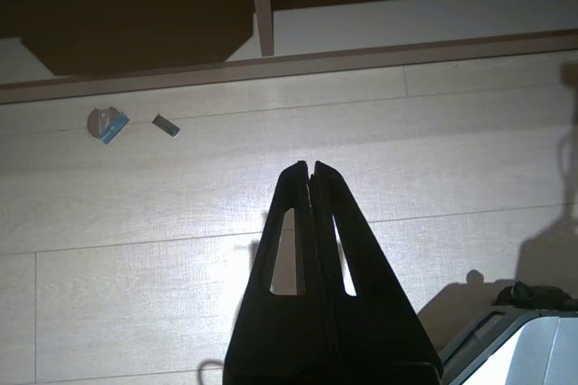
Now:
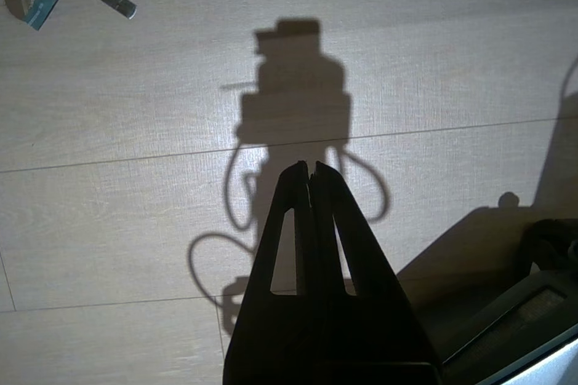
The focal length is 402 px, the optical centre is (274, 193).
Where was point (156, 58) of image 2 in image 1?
[190, 164]
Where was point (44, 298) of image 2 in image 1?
[65, 369]
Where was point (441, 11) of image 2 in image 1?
[399, 133]
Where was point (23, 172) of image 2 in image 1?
[72, 250]
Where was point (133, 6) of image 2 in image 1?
[178, 129]
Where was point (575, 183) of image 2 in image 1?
[527, 262]
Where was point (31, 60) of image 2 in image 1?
[96, 165]
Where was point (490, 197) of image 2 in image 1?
[459, 274]
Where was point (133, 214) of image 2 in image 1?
[158, 287]
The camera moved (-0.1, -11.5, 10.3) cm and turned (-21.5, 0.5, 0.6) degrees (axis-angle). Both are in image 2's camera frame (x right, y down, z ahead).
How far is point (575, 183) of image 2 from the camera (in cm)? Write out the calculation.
Match in image 1: (527, 262)
Lens distortion: small
Without the rotation = (527, 262) rotated by (21.5, -0.5, -0.6) degrees = (524, 107)
Disparity in y = 107 - 183 = -76 px
Pixels from centre = 107 - 193 = -86 px
Depth = (focal length · move down - pixels from centre · move ahead) / disparity = (402 · (-11.5) - (-86) · 10.3) / (-76) = (-4623 - (-885.8)) / (-76) = -3737.2 / (-76) = 49.2 cm
